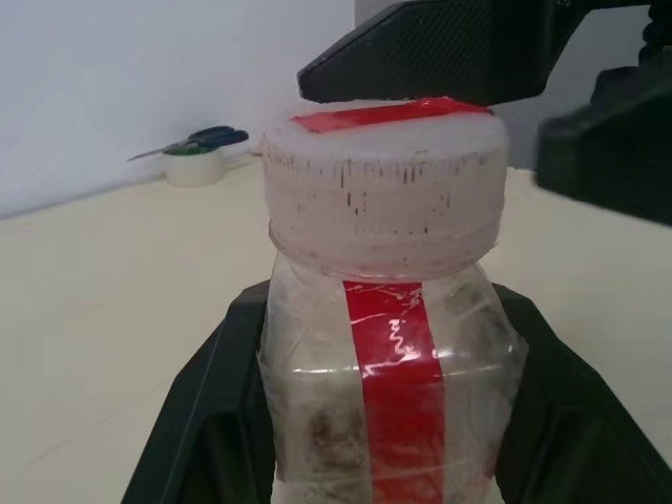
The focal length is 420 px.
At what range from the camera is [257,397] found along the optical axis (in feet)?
0.203

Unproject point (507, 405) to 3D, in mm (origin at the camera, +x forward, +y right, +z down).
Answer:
(64, 26, 23)

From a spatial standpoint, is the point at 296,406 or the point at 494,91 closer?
the point at 296,406

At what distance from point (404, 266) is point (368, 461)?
31 millimetres

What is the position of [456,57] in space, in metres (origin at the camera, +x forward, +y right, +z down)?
(0.091, 0.026, -0.043)

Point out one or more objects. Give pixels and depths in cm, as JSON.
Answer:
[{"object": "bottle", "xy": [382, 345], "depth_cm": 5.9}]

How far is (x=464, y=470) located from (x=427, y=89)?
76 millimetres

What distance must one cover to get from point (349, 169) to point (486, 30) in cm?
6.0

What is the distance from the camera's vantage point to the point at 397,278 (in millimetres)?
60

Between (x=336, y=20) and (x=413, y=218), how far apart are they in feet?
2.751

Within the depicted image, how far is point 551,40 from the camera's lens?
0.307 ft

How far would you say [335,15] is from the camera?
0.767m

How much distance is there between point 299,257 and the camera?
0.063 m

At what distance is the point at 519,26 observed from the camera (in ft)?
0.295

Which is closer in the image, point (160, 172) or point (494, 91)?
point (494, 91)

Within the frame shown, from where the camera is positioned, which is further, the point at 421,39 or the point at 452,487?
the point at 421,39

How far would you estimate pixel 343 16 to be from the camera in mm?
781

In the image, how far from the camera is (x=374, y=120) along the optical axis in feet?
0.214
